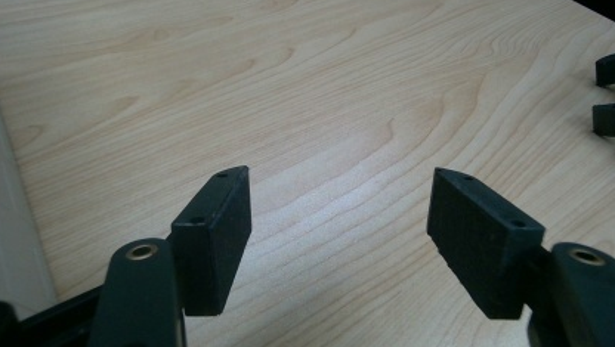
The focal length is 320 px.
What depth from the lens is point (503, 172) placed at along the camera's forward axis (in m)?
0.197

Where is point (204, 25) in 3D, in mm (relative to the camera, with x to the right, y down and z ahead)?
(-80, -115, 247)

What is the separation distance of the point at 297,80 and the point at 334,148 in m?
0.063

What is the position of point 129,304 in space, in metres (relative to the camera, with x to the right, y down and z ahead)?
(-0.029, 0.022, 0.053)

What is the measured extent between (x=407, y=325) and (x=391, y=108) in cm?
13.6

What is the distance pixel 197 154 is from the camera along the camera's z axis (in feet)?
0.585

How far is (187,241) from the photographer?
6.9 centimetres

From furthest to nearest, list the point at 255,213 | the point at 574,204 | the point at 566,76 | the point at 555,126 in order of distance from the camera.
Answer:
the point at 566,76, the point at 555,126, the point at 574,204, the point at 255,213

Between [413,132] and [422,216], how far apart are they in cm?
6.1

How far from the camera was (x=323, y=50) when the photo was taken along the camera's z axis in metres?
0.245

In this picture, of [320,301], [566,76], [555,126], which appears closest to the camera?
[320,301]

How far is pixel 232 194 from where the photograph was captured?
0.269 ft

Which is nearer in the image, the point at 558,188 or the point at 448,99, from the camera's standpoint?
the point at 558,188

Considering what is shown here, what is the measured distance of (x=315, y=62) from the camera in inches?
9.31

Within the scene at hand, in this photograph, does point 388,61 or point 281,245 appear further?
point 388,61

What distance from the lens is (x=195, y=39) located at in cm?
23.6

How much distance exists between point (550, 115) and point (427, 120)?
0.101 m

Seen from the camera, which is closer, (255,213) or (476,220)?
(476,220)

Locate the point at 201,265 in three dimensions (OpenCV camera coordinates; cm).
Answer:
(-2.3, 2.0, 7.0)

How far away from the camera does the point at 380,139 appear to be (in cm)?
20.0

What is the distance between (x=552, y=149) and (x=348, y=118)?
14.0 cm

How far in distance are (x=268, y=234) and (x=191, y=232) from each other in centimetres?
9.0

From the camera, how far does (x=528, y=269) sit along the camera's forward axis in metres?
0.067
